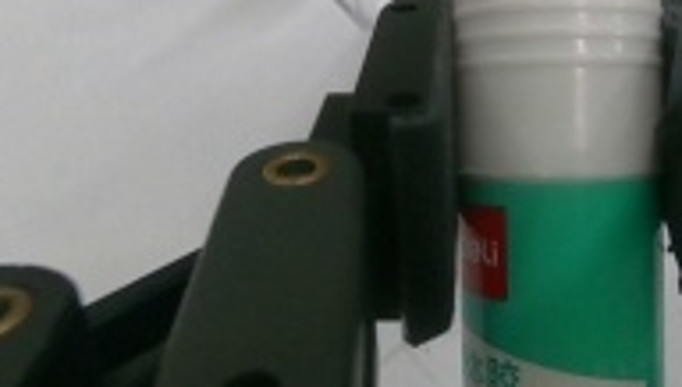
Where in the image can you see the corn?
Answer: I can't see the corn here.
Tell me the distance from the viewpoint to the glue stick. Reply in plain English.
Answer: The camera sees the glue stick at a depth of 95 mm.
